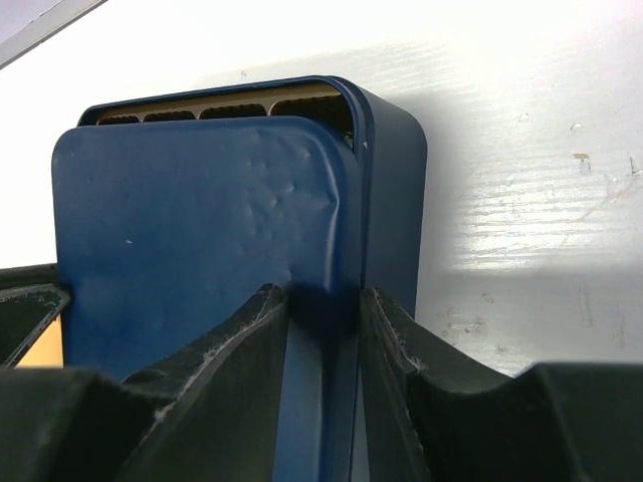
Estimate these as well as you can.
[INFO] far object the spot at pixel 150,284 vs the spot at pixel 266,42: The spot at pixel 266,42.
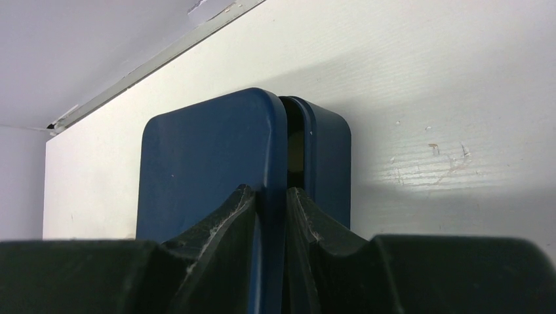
[INFO] far object the spot at pixel 312,161 vs the spot at pixel 329,227: The spot at pixel 312,161.
